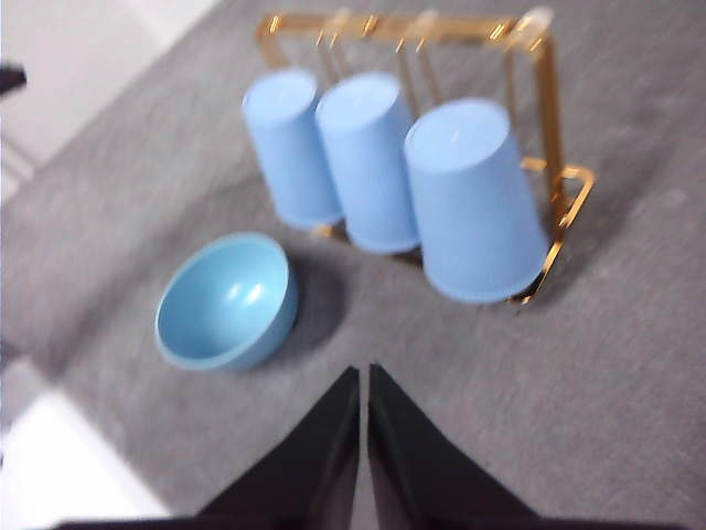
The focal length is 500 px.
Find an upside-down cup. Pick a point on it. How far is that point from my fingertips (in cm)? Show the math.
Where the fingertips would meet: at (365, 383), depth ≈ 12.3 cm
Upside-down cup: at (474, 199), depth ≈ 26.5 cm
Forward = object depth - fingertip depth = 26.5 - 12.3 = 14.2 cm
Right of the fingertips ≈ 5.9 cm
Down from the fingertips ≈ -6.4 cm
Total distance = sqrt(forward^2 + right^2 + down^2) = sqrt(14.2^2 + 5.9^2 + (-6.4)^2) = 16.7 cm
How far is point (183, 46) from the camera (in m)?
0.835
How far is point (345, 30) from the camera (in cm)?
31.7
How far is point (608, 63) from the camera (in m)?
0.451
